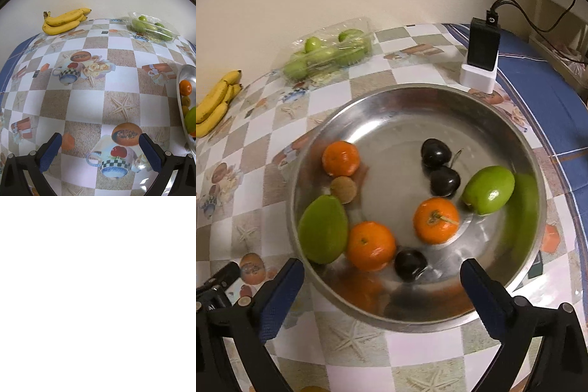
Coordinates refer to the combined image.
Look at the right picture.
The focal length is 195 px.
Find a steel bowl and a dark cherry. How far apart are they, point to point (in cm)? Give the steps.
Steel bowl: at (530, 165), depth ~ 13.5 cm
Dark cherry: at (410, 265), depth ~ 14.3 cm
Offset in the image plane ~ 14.0 cm
Depth offset = 14.3 - 13.5 = 0.8 cm
Total distance = sqrt(offset in the image plane**2 + depth offset**2) = sqrt(14.0**2 + 0.8**2) = 14.0 cm
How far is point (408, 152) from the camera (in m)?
0.20
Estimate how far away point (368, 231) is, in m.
0.15
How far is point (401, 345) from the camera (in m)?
0.14
